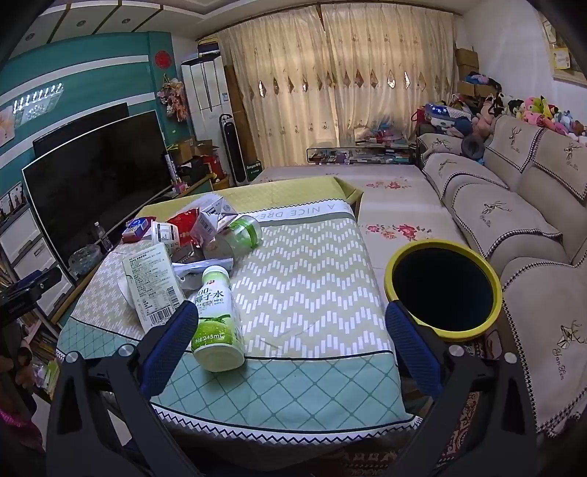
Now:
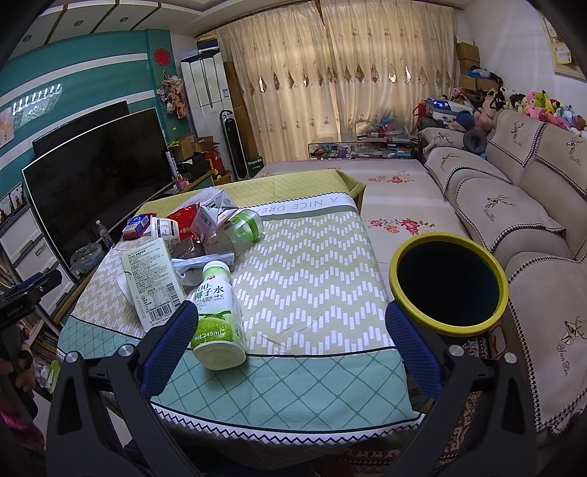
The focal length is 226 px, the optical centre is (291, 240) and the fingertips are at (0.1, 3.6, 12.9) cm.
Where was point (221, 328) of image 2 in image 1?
[221, 332]
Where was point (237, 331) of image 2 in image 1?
[236, 335]
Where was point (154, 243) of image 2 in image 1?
[155, 248]
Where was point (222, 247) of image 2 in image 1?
[221, 252]
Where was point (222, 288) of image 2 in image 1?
[221, 292]
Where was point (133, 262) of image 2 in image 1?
[134, 266]
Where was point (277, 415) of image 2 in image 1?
[275, 416]
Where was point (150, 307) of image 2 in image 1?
[151, 310]
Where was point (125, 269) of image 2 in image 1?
[126, 272]
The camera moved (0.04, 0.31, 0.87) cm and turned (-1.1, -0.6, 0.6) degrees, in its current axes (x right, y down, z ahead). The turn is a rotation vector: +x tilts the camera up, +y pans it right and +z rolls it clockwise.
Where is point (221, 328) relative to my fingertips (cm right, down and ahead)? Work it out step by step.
Match in image 1: (221, 332)
Lens distortion: small
Without the rotation = (221, 332) rotated by (1.1, 0.6, -0.6) degrees = (225, 327)
Shift in x = 225 - 221 = 4 px, too small to triangulate
Estimated depth: about 19.0 cm
Right of the camera: about -6.4 cm
Down from the camera: about 8.2 cm
From the fingertips = (right, down, depth) - fingertips = (-6.4, 8.2, 19.0) - (0.1, 3.6, 12.9) = (-6.5, 4.6, 6.1) cm
If I closed now, would that point be between the fingertips? no
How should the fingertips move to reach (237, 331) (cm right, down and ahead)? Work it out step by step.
Match in image 1: (236, 335)
Lens distortion: small
Without the rotation = (236, 335) rotated by (1.1, 0.6, -0.6) degrees = (240, 330)
Shift in x = 240 - 237 = 3 px, too small to triangulate
Estimated depth: about 20.3 cm
Right of the camera: about -5.3 cm
Down from the camera: about 8.9 cm
From the fingertips = (right, down, depth) - fingertips = (-5.3, 8.9, 20.3) - (0.1, 3.6, 12.9) = (-5.4, 5.3, 7.4) cm
If I closed now, would that point be between the fingertips? no
